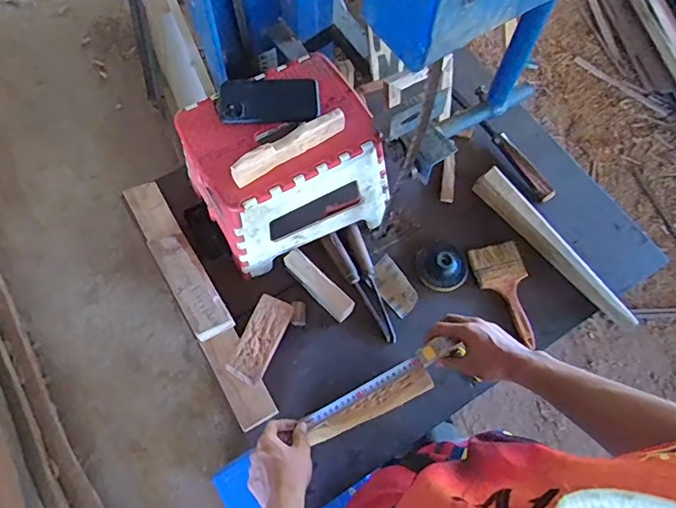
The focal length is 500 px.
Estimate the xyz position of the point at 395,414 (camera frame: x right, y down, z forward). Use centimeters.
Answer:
(9.0, 25.3, 78.6)

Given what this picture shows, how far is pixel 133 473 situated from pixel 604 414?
1270 mm

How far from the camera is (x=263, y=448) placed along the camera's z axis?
649 millimetres

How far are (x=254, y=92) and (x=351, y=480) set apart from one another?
2.007 feet

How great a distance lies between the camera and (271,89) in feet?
2.539

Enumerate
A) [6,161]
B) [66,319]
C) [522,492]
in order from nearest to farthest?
[522,492], [66,319], [6,161]

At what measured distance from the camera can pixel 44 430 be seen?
1.335 m

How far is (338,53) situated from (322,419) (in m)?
0.855

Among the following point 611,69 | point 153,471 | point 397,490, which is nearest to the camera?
point 397,490

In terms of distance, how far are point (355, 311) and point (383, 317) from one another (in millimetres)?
49

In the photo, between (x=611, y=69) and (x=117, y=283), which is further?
(x=611, y=69)

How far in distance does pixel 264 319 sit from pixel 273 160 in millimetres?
257

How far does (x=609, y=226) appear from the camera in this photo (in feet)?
2.994

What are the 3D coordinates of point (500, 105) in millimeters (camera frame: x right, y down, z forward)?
(236, -216, 725)

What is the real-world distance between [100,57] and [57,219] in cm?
69.1

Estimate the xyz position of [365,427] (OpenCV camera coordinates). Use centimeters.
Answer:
(4.3, 26.9, 77.6)

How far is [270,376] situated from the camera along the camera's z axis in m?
0.795

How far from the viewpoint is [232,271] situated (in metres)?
0.866

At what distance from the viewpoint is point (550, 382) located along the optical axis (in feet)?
2.020

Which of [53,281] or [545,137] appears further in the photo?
[53,281]

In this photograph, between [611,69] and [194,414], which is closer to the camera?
[194,414]

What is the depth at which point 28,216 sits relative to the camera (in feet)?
5.579

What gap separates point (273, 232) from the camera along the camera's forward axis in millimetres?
805
